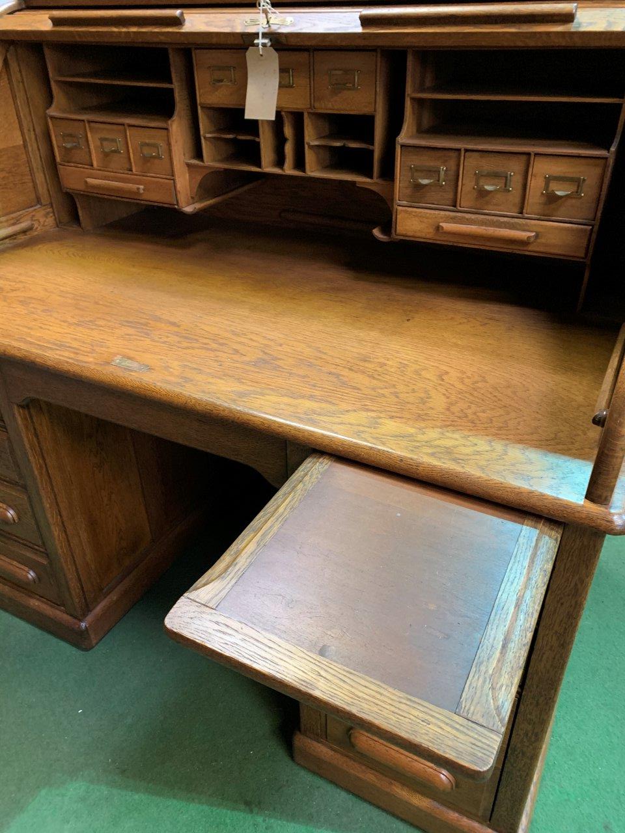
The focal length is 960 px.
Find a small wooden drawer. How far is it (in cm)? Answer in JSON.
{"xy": [493, 232], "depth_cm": 140.3}
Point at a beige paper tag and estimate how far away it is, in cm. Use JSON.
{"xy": [262, 83], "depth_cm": 147.4}
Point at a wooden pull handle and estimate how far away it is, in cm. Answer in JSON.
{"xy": [118, 18], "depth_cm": 150.7}
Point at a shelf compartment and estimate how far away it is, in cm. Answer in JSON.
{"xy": [110, 65], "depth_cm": 177.0}
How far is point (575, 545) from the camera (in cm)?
118.4
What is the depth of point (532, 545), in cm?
110.4
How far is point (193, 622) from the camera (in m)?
1.028
